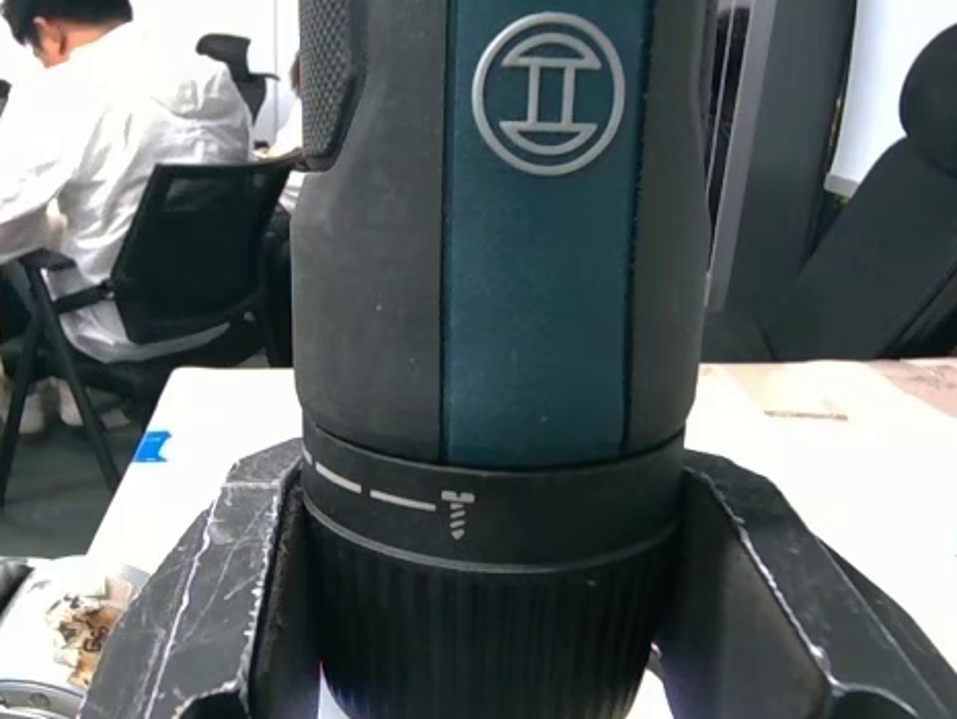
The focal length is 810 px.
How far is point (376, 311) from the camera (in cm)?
6.7
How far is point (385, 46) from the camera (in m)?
0.063
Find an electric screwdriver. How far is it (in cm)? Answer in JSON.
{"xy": [500, 222], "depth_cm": 6.4}
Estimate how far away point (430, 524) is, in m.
0.069
